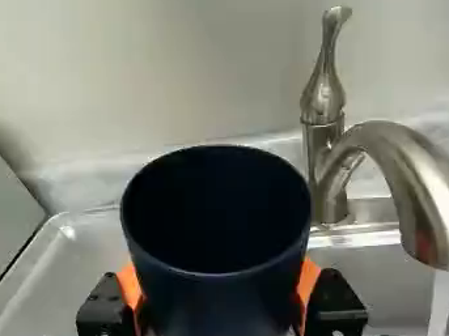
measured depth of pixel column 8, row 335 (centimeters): 40
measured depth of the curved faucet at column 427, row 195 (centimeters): 18
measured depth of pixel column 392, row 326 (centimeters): 45
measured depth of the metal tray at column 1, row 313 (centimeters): 43
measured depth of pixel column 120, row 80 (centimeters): 47
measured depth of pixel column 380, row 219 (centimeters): 41
